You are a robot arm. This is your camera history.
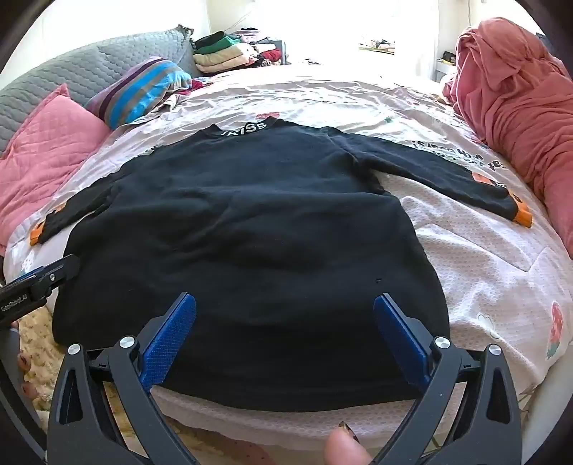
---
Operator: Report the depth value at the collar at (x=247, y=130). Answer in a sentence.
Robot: The distance between the camera and the collar at (x=247, y=130) comes out to 39.2 centimeters.
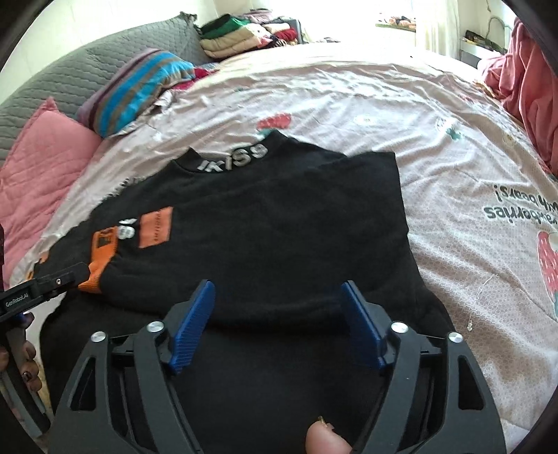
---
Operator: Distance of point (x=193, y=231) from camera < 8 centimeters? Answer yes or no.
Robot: No.
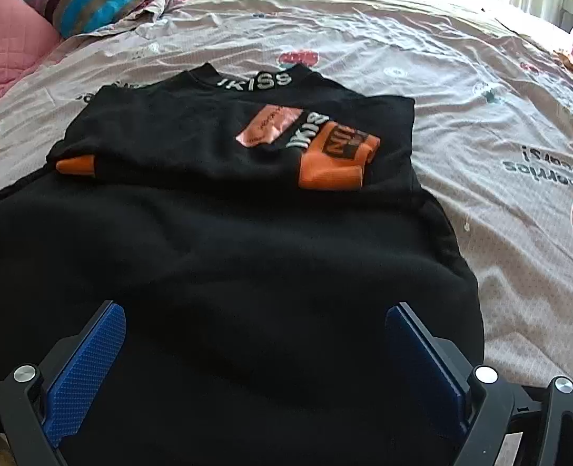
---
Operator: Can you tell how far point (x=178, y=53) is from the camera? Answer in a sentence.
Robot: The distance between the camera and point (x=178, y=53) comes out to 45.5 centimeters.
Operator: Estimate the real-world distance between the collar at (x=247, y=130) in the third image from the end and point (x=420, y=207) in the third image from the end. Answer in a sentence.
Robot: The direct distance between the collar at (x=247, y=130) in the third image from the end and point (x=420, y=207) in the third image from the end works out to 33.8 centimeters.
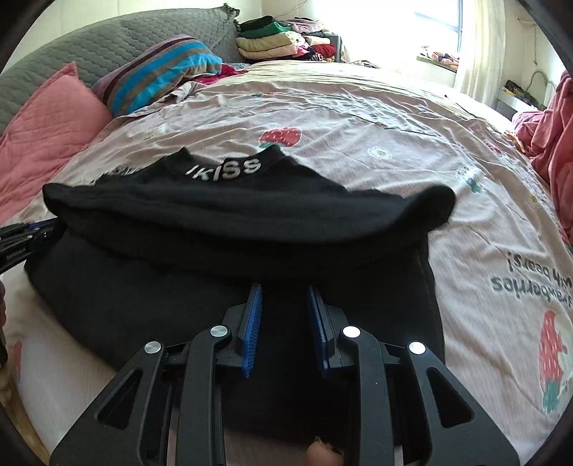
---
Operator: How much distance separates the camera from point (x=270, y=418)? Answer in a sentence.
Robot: The camera sees point (x=270, y=418) at a depth of 8.3 centimeters.
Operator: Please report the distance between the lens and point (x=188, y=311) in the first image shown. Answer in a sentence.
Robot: Point (x=188, y=311) in the first image shown is at a depth of 10.3 centimeters.
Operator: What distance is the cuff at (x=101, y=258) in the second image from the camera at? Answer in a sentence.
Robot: The camera is separated from the cuff at (x=101, y=258) in the second image by 18.3 centimeters.
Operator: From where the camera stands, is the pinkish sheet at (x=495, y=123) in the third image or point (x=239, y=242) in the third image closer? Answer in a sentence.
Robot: Of the pinkish sheet at (x=495, y=123) in the third image and point (x=239, y=242) in the third image, nearest the camera position is point (x=239, y=242) in the third image.
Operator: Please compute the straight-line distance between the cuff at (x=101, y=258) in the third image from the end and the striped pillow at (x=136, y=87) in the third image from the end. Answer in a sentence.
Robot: The striped pillow at (x=136, y=87) in the third image from the end lies at a distance from the cuff at (x=101, y=258) in the third image from the end of about 74.8 centimeters.
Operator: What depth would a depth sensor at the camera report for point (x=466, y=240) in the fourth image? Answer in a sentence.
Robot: From where the picture was taken, point (x=466, y=240) in the fourth image is about 16.0 centimeters away.
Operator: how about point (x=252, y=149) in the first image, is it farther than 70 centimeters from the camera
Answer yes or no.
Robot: No.
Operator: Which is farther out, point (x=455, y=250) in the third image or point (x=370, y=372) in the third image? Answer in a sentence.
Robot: Depth comparison of point (x=455, y=250) in the third image and point (x=370, y=372) in the third image: the farther is point (x=455, y=250) in the third image.
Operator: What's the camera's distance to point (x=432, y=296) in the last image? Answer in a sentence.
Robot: Point (x=432, y=296) in the last image lies at roughly 11.3 centimeters from the camera.
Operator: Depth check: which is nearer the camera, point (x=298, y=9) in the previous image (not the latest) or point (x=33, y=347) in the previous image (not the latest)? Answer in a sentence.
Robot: Checking point (x=298, y=9) in the previous image (not the latest) against point (x=33, y=347) in the previous image (not the latest), the one with less depth is point (x=33, y=347) in the previous image (not the latest).
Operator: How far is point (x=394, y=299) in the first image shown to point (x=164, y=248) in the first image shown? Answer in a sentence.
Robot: Taking depth into account, point (x=394, y=299) in the first image shown and point (x=164, y=248) in the first image shown are 21.1 centimeters apart.
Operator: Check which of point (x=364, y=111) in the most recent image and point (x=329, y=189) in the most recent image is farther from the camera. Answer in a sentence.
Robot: Of point (x=364, y=111) in the most recent image and point (x=329, y=189) in the most recent image, the more remote from the camera is point (x=364, y=111) in the most recent image.
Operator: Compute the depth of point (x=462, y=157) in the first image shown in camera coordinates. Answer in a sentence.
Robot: From where the picture was taken, point (x=462, y=157) in the first image shown is about 31.2 centimeters away.
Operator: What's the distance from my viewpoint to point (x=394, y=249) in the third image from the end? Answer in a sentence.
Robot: The z-distance from the camera to point (x=394, y=249) in the third image from the end is 13.3 centimeters.
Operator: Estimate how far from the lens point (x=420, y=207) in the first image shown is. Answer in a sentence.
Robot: The depth of point (x=420, y=207) in the first image shown is 20.9 centimeters.
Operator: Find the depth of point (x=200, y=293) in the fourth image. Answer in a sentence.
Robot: Point (x=200, y=293) in the fourth image is at a depth of 12.2 centimeters.
